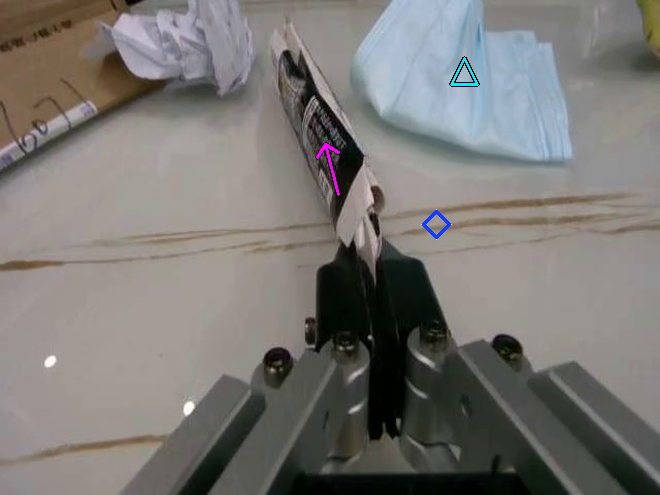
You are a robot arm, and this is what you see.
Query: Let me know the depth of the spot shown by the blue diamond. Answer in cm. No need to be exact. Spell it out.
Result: Sixteen centimetres.
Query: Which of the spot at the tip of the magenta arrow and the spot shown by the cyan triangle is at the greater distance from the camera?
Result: The spot shown by the cyan triangle.
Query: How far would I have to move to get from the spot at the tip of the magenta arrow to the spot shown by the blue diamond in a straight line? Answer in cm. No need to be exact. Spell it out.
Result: Six centimetres.
